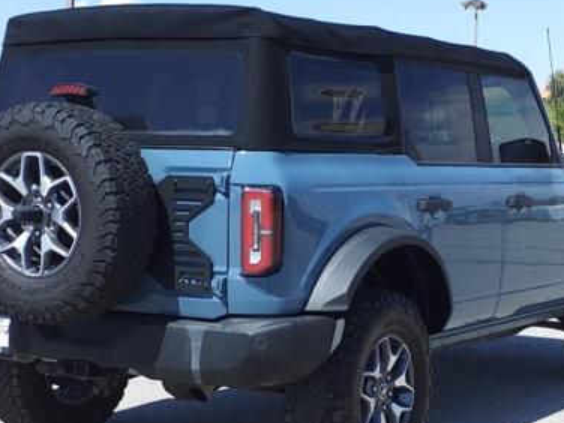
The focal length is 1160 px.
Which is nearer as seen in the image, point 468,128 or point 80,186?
point 80,186

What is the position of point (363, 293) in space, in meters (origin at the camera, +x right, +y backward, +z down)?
(0.35, -5.02, 0.35)

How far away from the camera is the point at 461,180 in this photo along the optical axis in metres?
5.74

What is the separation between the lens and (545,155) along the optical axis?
266 inches

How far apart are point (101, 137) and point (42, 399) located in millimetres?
1765

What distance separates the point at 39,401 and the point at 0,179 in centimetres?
144

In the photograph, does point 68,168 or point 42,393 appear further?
point 42,393

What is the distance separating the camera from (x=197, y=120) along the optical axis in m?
4.79

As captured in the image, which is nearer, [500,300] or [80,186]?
[80,186]

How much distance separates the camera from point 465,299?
5.74m

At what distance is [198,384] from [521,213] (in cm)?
243

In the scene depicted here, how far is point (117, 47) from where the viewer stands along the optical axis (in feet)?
16.7

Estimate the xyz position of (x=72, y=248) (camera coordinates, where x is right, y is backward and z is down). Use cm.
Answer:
(-79, -443, 14)

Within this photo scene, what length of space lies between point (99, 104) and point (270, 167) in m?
0.96

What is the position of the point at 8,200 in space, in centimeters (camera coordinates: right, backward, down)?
(-109, -467, -4)

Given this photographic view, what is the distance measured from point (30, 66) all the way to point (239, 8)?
1.14m

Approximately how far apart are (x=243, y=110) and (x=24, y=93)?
1.25 metres

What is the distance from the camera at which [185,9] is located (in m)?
4.92

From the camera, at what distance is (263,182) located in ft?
14.8

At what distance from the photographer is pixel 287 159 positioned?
15.2 feet

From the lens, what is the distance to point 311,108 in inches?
193
